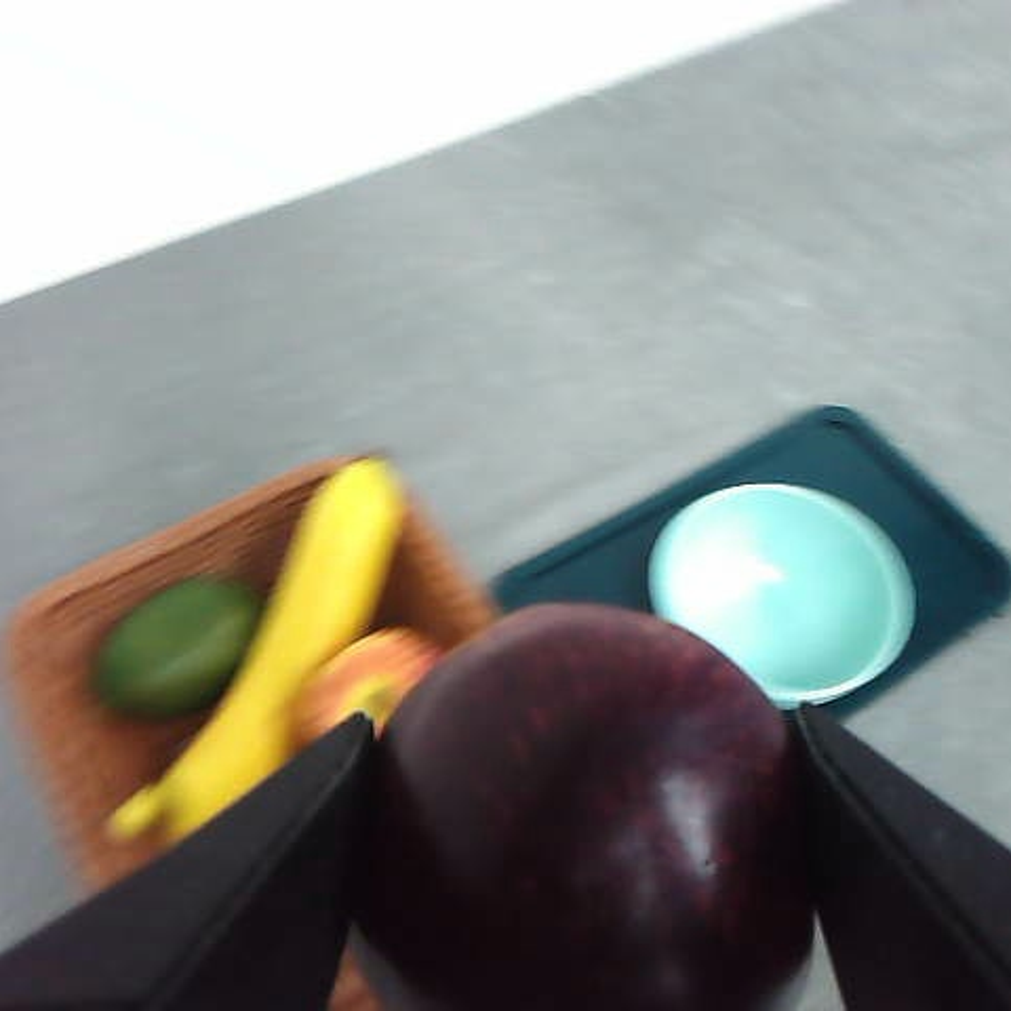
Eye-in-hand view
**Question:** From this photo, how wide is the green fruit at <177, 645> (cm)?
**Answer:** It measures about 6 cm.

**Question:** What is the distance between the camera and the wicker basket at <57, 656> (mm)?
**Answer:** About 443 mm.

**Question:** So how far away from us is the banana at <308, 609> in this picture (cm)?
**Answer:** About 44 cm.

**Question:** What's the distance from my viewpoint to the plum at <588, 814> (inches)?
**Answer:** Somewhere near 4 in.

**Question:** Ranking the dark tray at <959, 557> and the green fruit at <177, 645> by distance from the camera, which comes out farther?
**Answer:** The dark tray lies farther out.

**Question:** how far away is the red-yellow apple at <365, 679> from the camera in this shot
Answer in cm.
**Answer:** Its depth is about 41 cm.

